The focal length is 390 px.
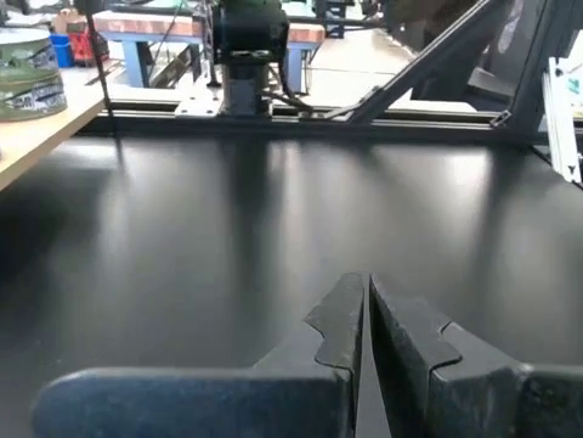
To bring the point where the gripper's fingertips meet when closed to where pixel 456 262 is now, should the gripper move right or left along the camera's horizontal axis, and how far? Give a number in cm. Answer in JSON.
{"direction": "right", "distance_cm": 10.3}

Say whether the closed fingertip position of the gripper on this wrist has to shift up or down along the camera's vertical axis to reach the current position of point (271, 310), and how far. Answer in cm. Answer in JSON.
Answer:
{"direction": "down", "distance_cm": 3.6}

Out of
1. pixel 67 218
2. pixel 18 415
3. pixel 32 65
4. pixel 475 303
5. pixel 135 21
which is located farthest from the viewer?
pixel 135 21

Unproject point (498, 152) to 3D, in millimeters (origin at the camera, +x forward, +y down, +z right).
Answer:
(468, -83, 259)

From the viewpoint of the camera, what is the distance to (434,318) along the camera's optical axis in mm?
73

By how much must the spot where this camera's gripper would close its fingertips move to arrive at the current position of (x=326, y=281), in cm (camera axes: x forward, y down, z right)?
(15.9, 2.2, 0.2)

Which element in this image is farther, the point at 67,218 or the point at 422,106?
the point at 422,106

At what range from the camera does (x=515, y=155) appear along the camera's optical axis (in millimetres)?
462

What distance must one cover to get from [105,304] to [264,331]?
99 millimetres

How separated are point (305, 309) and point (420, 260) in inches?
3.94

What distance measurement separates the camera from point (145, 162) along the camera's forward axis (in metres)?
0.414

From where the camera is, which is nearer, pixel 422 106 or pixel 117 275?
pixel 117 275

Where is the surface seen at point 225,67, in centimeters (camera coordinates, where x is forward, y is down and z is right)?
(46.4, -17.4, -7.5)

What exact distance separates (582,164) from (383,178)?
0.333 m

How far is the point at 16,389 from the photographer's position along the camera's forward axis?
201 millimetres

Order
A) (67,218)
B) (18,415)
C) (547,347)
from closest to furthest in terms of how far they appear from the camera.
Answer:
1. (18,415)
2. (547,347)
3. (67,218)

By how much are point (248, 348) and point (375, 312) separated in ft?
0.485

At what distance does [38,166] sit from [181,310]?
257mm

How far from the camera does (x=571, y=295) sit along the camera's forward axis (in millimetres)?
256

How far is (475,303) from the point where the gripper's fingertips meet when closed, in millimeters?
178

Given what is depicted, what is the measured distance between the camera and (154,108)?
51.9 cm

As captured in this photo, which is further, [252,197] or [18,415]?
[252,197]

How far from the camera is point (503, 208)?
353 mm

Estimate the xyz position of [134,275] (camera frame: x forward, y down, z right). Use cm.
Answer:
(27.0, 3.7, -10.3)

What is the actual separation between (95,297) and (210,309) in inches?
2.84

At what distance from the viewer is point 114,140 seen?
45.6 cm

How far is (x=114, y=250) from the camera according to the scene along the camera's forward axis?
29.4 cm
